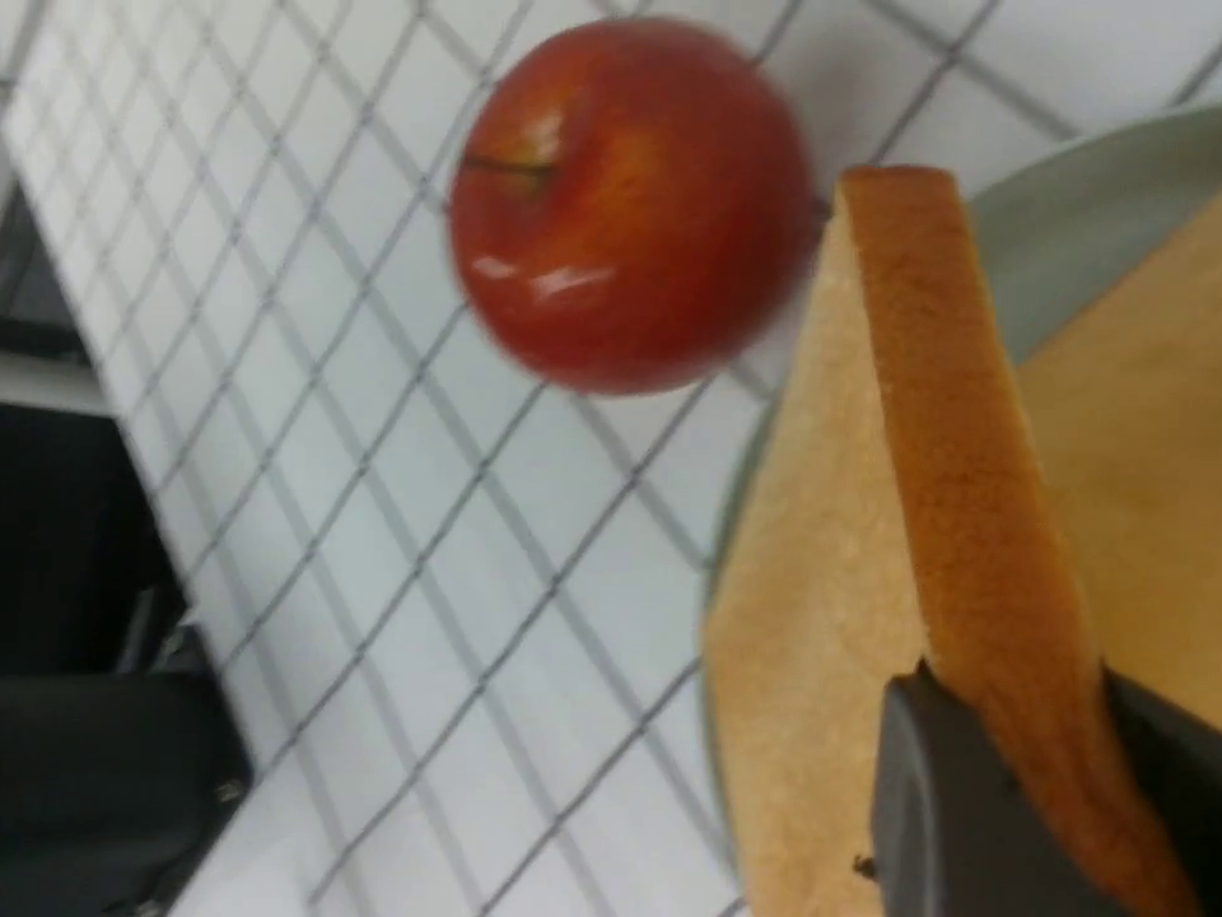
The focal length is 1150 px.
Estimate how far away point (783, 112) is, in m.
0.24
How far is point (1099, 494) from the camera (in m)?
0.20
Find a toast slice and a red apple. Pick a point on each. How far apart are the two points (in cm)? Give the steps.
Toast slice: at (898, 558), depth: about 10.8 cm
Red apple: at (632, 227), depth: about 23.2 cm
Offset in the image plane: about 6.0 cm
Depth offset = 23.2 - 10.8 = 12.4 cm
Distance = sqrt(offset in the image plane^2 + depth offset^2) = sqrt(6.0^2 + 12.4^2) = 13.8 cm
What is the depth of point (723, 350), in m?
0.25
